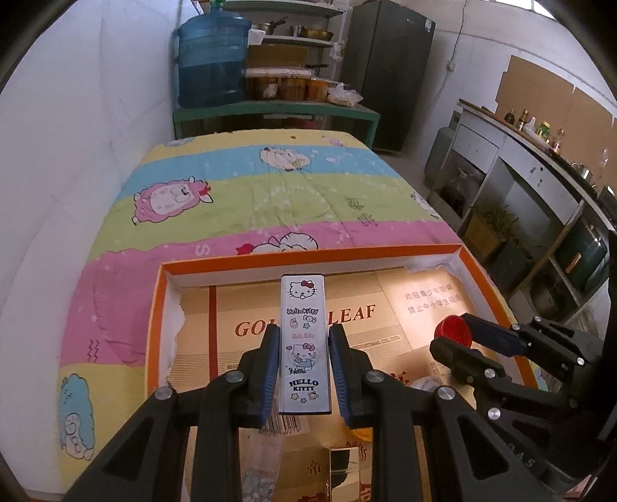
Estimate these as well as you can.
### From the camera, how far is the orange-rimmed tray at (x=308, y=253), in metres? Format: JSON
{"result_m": 0.185}

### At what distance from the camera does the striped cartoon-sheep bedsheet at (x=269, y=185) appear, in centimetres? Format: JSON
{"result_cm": 30.3}

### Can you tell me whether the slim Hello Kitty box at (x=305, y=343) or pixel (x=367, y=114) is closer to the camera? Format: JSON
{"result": "slim Hello Kitty box at (x=305, y=343)"}

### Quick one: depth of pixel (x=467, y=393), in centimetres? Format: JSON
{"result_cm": 14.4}

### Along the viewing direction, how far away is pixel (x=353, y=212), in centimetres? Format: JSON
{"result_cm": 28.4}

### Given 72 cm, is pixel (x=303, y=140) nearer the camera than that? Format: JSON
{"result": true}

